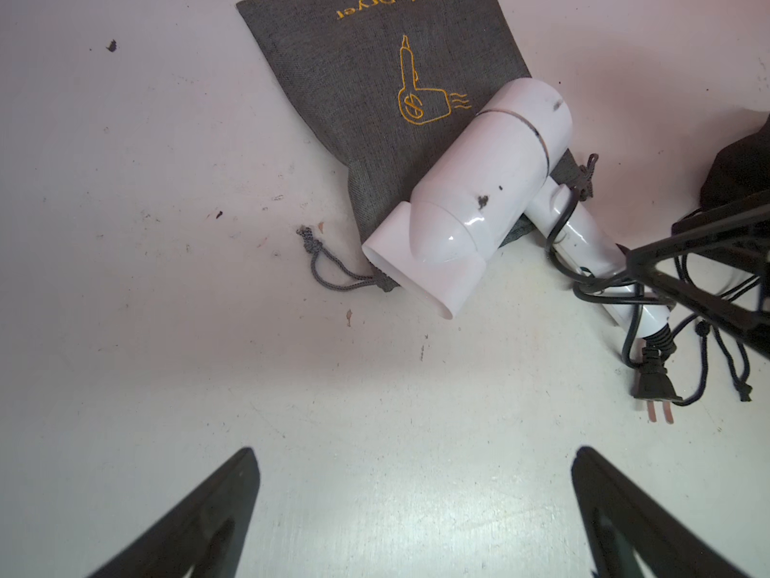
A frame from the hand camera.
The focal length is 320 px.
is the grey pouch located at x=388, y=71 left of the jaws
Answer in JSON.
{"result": true}
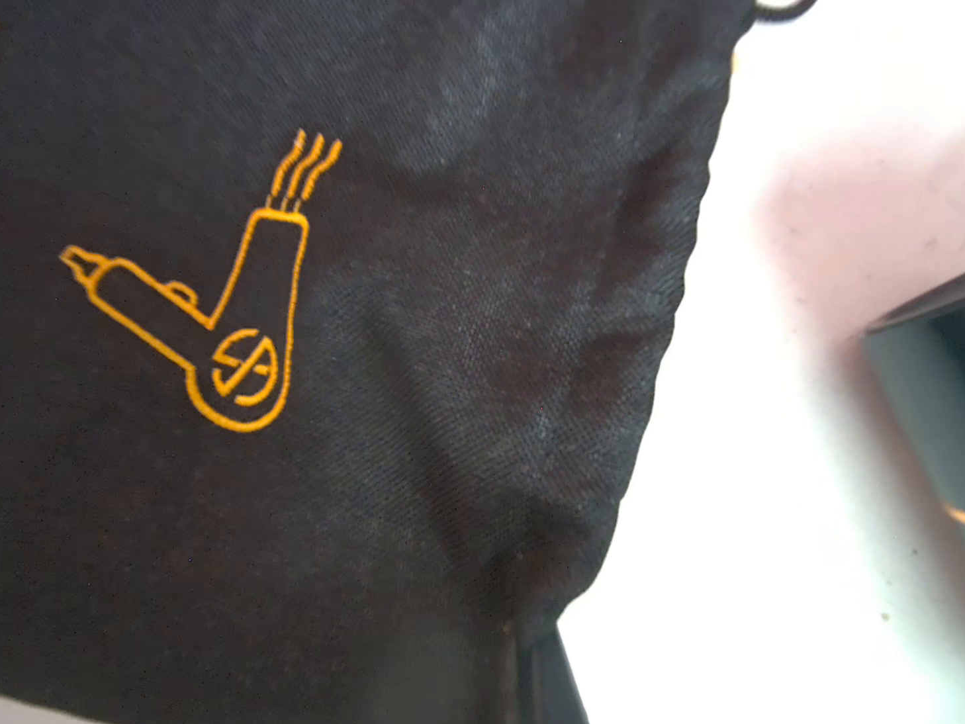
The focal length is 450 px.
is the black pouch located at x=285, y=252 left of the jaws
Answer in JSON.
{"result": true}
